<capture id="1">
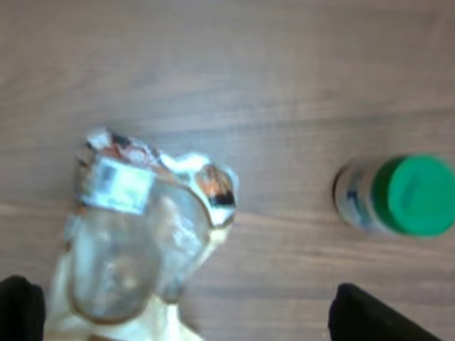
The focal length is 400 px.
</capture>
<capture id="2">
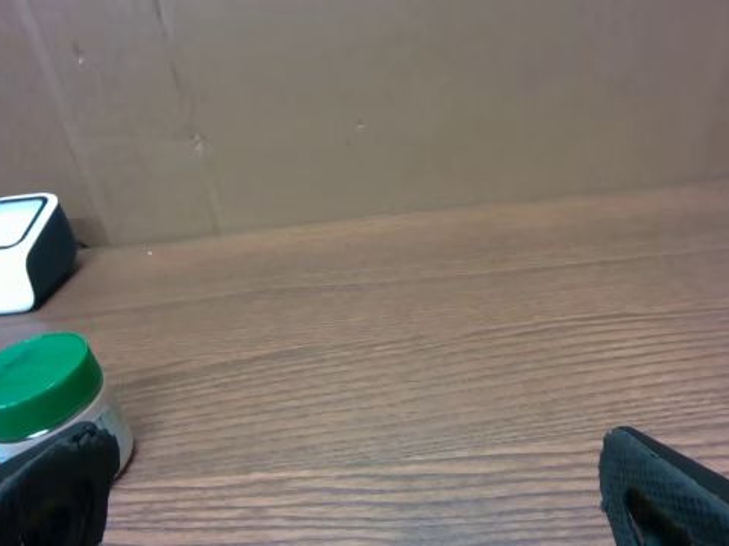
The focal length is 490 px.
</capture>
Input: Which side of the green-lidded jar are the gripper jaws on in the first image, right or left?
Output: left
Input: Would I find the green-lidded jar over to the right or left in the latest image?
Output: left
